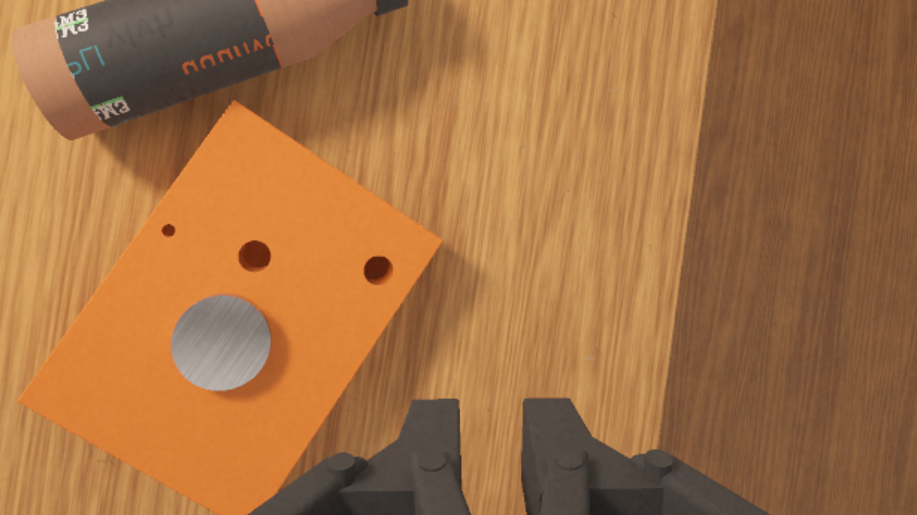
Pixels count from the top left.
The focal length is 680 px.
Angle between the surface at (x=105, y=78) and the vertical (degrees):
64
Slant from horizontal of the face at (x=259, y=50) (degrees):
48
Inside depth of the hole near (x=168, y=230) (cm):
0.6
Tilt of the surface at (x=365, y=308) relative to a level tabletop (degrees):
0
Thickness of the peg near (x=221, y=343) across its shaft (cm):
3.6
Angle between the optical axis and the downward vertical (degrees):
12
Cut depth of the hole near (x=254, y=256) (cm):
1.7
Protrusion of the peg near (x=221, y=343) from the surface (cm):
0.7
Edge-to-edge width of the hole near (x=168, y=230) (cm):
0.5
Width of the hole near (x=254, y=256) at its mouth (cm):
1.2
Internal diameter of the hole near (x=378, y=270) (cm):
1.2
